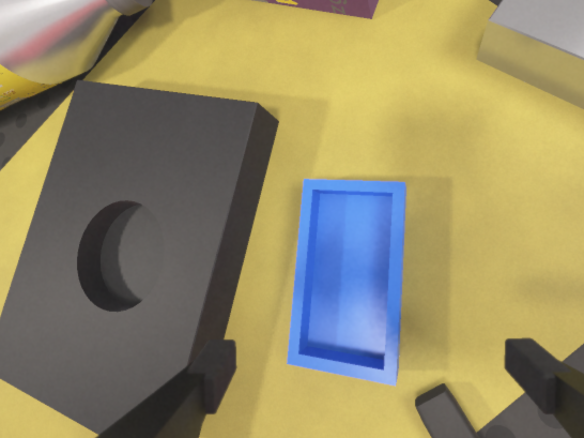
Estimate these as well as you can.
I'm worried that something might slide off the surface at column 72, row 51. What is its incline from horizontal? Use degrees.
83
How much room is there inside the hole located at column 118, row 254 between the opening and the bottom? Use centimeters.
1.3
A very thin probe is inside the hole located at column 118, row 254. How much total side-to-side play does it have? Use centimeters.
5.3
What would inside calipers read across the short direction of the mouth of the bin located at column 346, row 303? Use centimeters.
3.5
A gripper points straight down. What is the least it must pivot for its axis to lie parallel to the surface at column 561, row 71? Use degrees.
0
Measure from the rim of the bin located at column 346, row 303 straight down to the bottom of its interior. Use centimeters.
1.2
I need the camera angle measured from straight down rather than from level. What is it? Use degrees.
22
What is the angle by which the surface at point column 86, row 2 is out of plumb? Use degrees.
30
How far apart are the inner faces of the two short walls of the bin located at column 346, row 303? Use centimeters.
6.9
